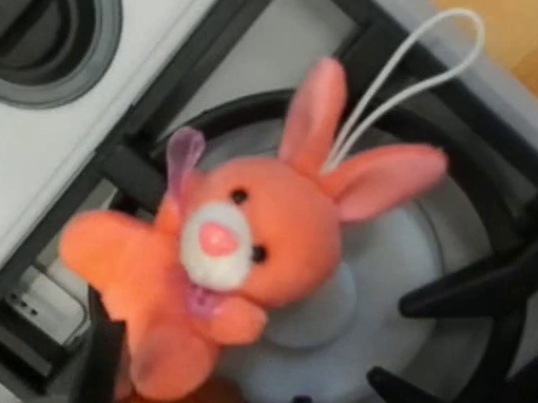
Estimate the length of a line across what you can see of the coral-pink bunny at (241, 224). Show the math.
Actual size ≈ 4.6 cm
Edges: (171, 140), (303, 299)
Size in the image = √((303 - 171)² + (299 - 140)²) = 207 px
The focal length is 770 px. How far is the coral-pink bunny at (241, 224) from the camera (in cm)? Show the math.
Distance = focal length · actual size / size in the image = 770 · 4.6 / 207 = 17.1 cm
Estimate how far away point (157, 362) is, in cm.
16.6
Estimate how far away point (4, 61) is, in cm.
18.9
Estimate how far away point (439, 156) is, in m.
0.168
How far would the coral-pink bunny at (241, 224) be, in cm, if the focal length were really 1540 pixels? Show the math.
Distance = focal length · actual size / size in the image = 1540 · 4.6 / 207 = 34.2 cm
